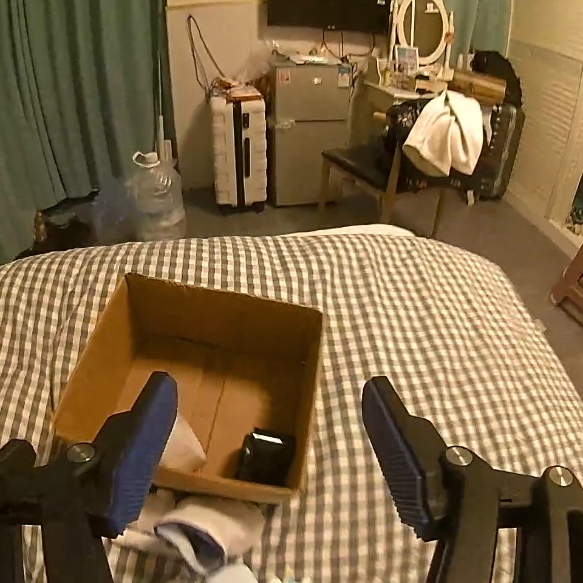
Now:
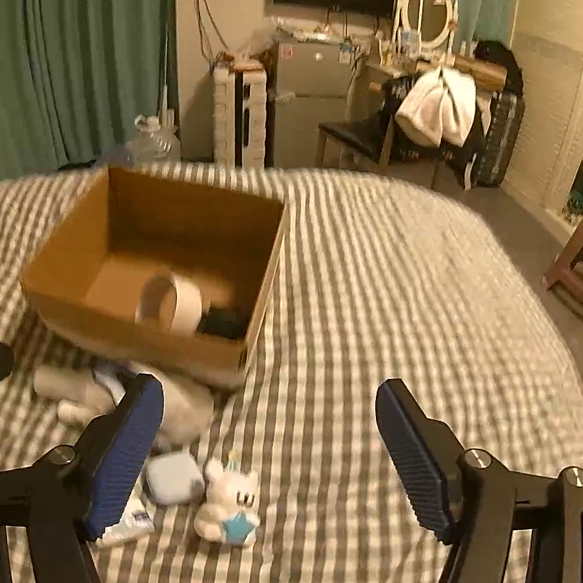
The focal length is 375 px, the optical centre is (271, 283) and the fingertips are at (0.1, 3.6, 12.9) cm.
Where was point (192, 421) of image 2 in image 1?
[247, 544]
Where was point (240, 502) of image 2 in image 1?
out of view
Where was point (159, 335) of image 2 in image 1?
[211, 482]
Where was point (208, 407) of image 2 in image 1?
[259, 524]
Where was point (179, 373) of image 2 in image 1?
[229, 500]
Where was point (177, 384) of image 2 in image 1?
[231, 517]
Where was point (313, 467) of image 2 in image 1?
[360, 566]
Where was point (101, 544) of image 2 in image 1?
out of view
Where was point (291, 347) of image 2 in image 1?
[333, 454]
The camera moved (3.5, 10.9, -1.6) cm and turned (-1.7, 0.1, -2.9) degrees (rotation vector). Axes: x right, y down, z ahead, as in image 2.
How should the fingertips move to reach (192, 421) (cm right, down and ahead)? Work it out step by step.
Match in image 1: (247, 544)
Lens distortion: too large to triangulate
Depth ≈ 31.1 cm
Right of the camera ≈ -7.0 cm
Down from the camera ≈ 12.2 cm
From the fingertips = (right, down, depth) − fingertips = (-7.0, 12.2, 31.1) − (0.1, 3.6, 12.9) = (-7.1, 8.6, 18.2) cm
Is that point where the fingertips would close? no
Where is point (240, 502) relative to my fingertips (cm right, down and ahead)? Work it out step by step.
Match in image 1: out of view, so can't triangulate
Depth ≈ 26.8 cm
Right of the camera ≈ -2.5 cm
Down from the camera ≈ 17.9 cm
From the fingertips = (right, down, depth) − fingertips = (-2.5, 17.9, 26.8) − (0.1, 3.6, 12.9) = (-2.6, 14.3, 13.9) cm
Is that point where the fingertips would close? no
